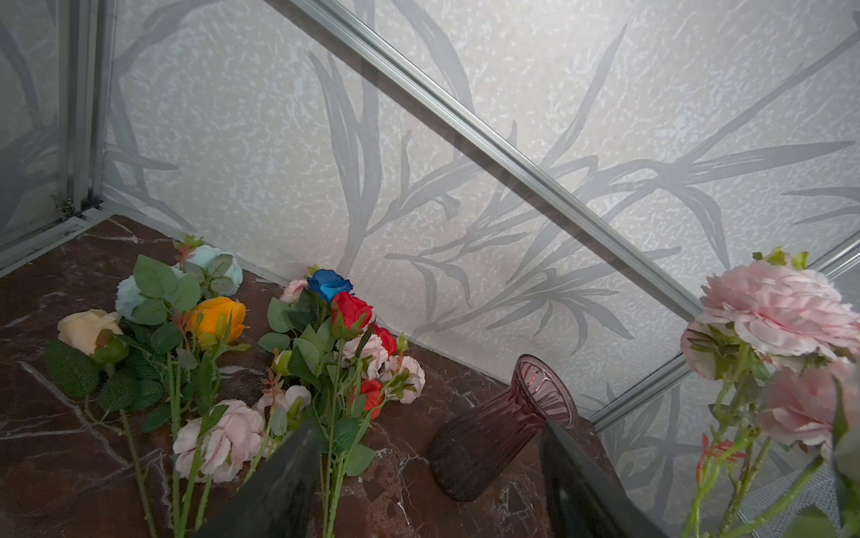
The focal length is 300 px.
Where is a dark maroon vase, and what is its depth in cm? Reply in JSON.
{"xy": [479, 441], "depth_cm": 41.3}
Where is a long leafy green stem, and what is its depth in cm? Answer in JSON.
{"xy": [126, 427], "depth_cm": 29.0}
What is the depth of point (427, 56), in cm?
41.2
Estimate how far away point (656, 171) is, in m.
0.512
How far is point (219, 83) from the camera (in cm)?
41.4
